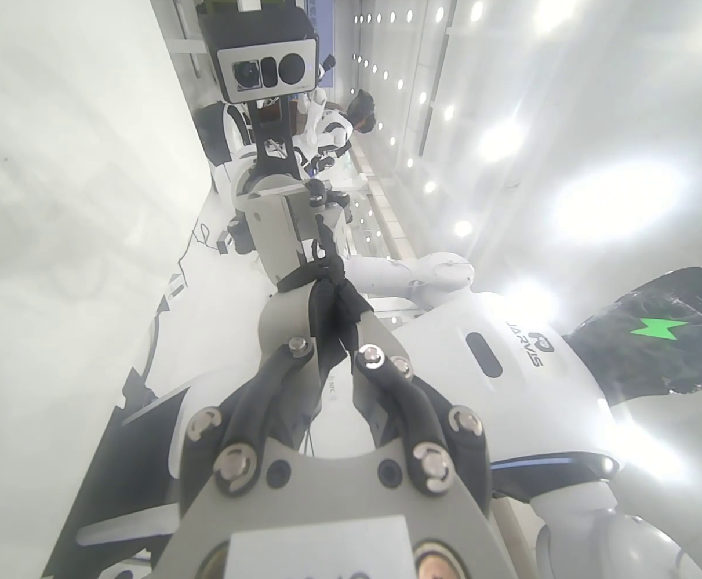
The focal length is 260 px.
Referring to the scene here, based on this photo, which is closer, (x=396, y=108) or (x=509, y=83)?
(x=509, y=83)

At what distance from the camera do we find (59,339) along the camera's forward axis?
0.237 metres

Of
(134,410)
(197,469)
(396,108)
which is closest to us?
(197,469)

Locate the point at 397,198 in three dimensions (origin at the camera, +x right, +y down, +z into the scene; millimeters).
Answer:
(1142, -2248, 6432)

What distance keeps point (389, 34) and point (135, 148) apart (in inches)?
285.74

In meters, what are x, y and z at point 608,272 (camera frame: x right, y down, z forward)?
(3.178, -0.207, 3.335)

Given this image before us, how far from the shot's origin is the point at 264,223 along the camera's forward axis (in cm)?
17.3

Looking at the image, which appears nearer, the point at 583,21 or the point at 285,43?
the point at 285,43

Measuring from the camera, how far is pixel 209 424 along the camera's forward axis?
71 mm

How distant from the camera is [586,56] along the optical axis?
10.408 ft

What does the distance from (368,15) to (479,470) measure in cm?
770.8

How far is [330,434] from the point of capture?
350 mm

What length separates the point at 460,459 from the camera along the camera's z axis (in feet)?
0.217

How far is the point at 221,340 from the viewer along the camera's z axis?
7.334 feet

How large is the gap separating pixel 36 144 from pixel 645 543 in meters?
0.726

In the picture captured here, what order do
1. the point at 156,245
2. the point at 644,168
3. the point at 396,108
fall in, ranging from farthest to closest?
the point at 396,108 > the point at 644,168 > the point at 156,245

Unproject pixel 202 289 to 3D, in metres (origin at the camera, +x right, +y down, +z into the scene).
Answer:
(-1.156, 0.001, 1.958)

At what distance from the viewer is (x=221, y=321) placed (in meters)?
2.270

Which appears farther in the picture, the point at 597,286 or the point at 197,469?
the point at 597,286

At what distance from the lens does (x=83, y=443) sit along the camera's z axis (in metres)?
0.251

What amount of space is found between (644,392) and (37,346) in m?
0.776

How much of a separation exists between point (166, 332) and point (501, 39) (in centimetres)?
580.9

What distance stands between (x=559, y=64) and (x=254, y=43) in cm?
503.4
